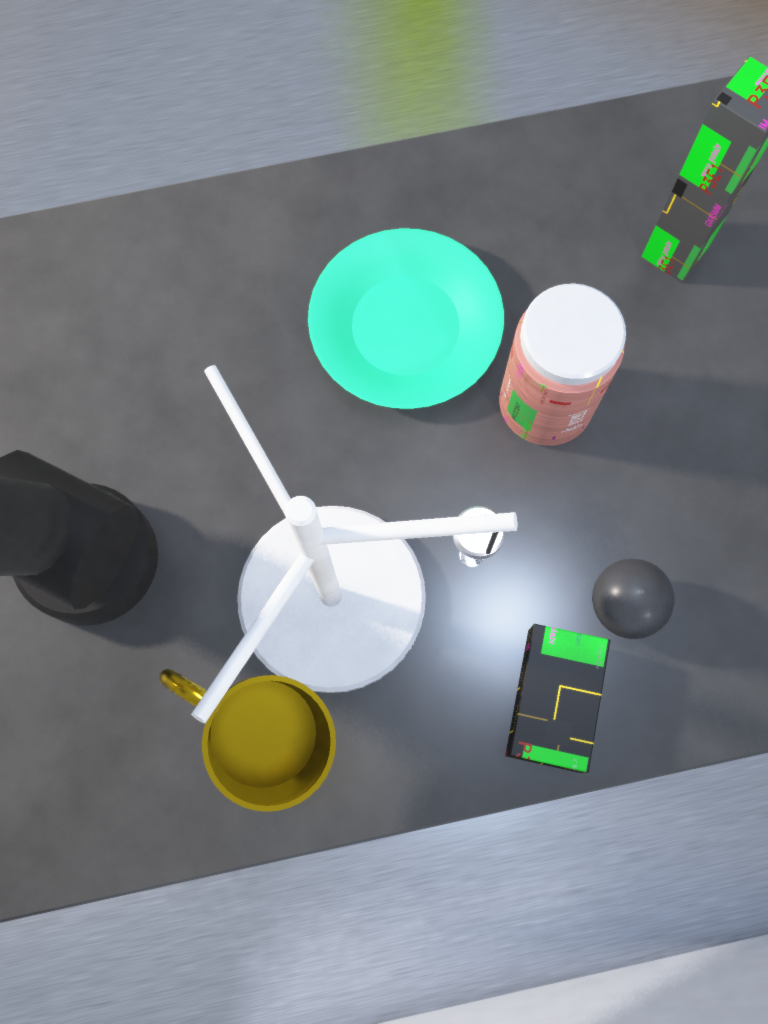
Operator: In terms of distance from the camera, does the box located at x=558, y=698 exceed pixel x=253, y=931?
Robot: No.
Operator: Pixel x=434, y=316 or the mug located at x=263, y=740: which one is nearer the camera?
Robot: The mug located at x=263, y=740.
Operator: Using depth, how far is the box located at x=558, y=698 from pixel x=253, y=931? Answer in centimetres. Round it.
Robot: 86 cm.
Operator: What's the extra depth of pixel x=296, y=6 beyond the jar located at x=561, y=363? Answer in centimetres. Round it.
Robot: 110 cm.
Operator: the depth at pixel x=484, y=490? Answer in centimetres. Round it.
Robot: 78 cm.
